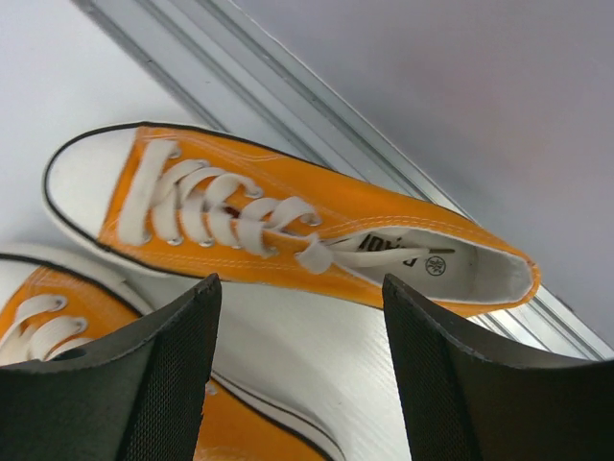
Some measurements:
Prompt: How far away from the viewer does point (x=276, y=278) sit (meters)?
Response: Approximately 0.179 meters

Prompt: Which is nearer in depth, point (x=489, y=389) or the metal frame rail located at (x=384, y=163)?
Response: Point (x=489, y=389)

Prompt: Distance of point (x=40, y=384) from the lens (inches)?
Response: Approximately 1.9 inches

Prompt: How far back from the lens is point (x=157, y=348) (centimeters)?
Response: Approximately 8.5 centimeters

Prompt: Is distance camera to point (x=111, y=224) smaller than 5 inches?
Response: No

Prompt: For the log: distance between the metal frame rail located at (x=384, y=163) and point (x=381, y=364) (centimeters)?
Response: Approximately 12.4 centimeters

